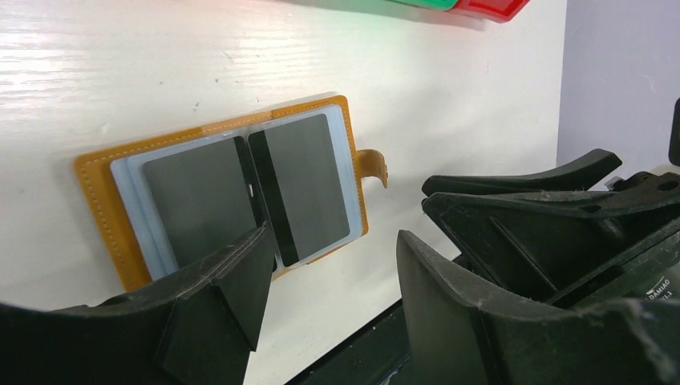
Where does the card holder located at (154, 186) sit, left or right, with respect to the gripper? Left.
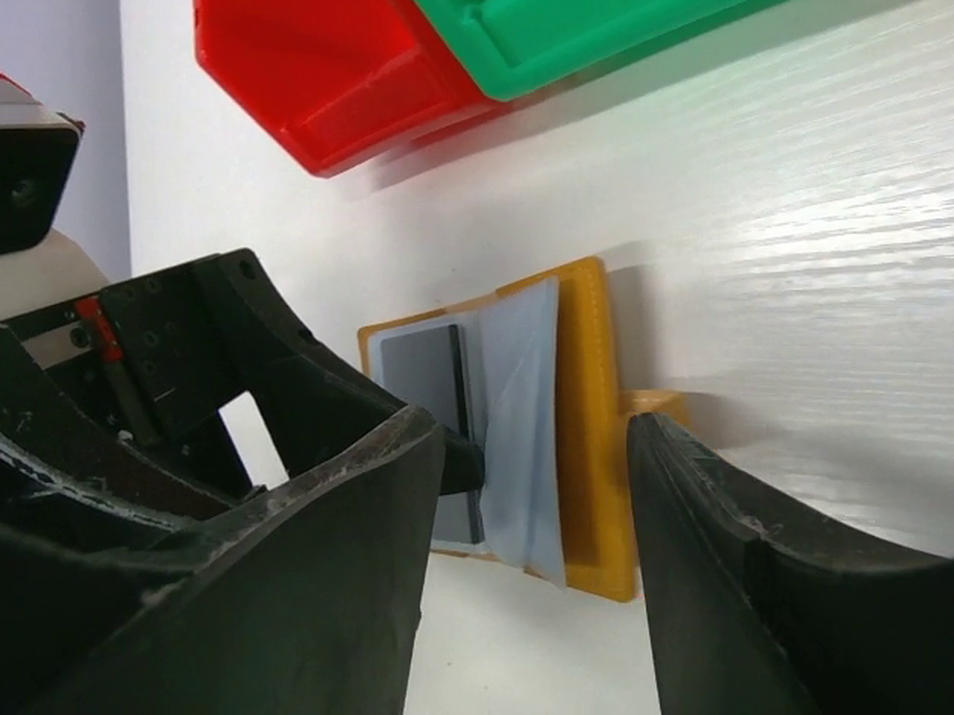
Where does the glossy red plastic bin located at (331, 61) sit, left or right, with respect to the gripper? Left.
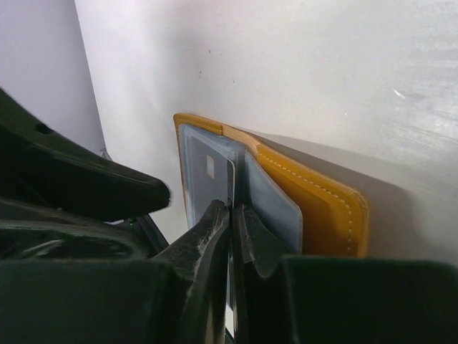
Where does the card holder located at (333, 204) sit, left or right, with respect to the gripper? Right.
